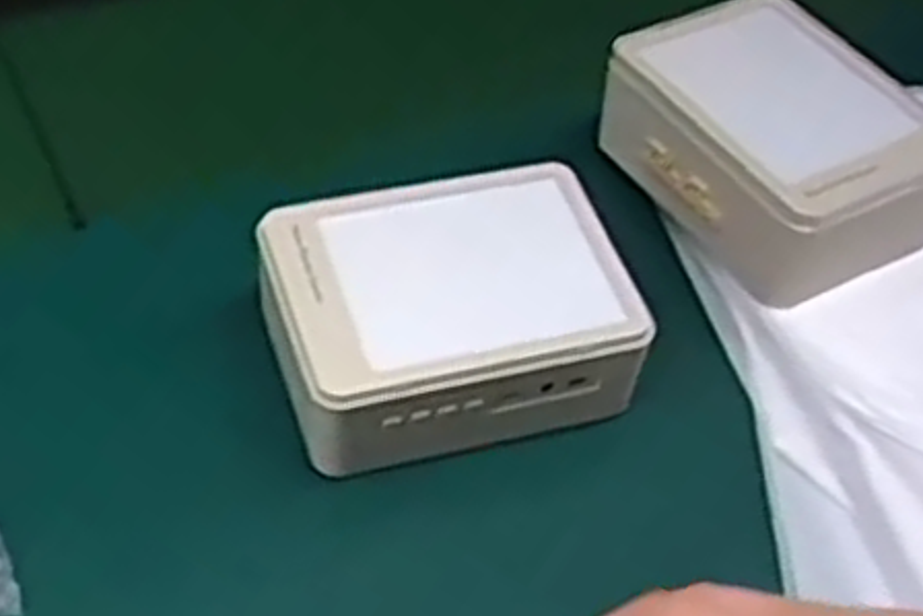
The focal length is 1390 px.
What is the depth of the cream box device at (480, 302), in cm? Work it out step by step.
Edge pixels: (272, 350), (630, 274)
True size ≈ 14.9 cm
Size in pixels = √((630 - 272)² + (350 - 274)²) = 366 px
Distance from the camera = focal length · true size / size in pixels = 1390 · 14.9 / 366 = 56.6 cm
